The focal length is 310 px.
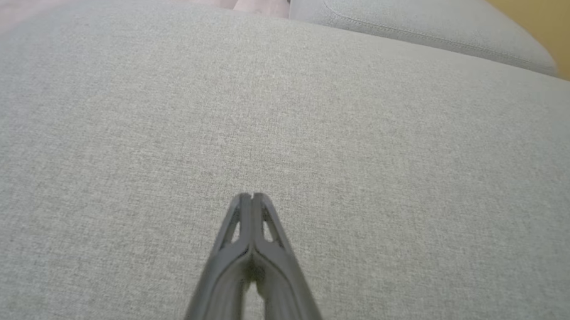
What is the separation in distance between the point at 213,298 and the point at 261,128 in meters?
0.174

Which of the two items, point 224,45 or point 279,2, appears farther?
point 279,2

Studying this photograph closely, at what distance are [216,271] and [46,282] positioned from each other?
0.121 meters

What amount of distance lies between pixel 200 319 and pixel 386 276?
13.9 cm

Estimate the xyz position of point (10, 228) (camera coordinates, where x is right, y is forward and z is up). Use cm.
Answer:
(-14.4, 14.2, -3.6)

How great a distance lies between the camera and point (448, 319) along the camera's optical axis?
165 mm

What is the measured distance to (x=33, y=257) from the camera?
0.136m

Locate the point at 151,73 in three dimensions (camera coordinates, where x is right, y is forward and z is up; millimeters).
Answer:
(-114, 253, 74)

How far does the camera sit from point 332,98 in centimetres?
27.4

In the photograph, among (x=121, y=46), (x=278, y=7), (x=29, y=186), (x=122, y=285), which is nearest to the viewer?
(x=122, y=285)

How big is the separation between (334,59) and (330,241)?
0.223 meters

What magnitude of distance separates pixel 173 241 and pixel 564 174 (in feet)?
1.009

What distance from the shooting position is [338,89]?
11.31 inches

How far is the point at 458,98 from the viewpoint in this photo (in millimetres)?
320

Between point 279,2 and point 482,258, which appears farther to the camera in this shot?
point 279,2

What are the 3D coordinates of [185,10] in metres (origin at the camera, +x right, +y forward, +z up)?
(-0.127, 0.387, 0.191)

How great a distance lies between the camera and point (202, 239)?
16.1cm

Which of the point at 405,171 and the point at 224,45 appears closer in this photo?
the point at 405,171

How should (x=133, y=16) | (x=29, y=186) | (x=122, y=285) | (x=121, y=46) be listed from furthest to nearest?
1. (x=133, y=16)
2. (x=121, y=46)
3. (x=29, y=186)
4. (x=122, y=285)

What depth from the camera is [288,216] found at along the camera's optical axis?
7.16 inches

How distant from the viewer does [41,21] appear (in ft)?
1.007

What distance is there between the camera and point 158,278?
14.4 centimetres

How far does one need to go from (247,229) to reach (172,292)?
0.087 metres
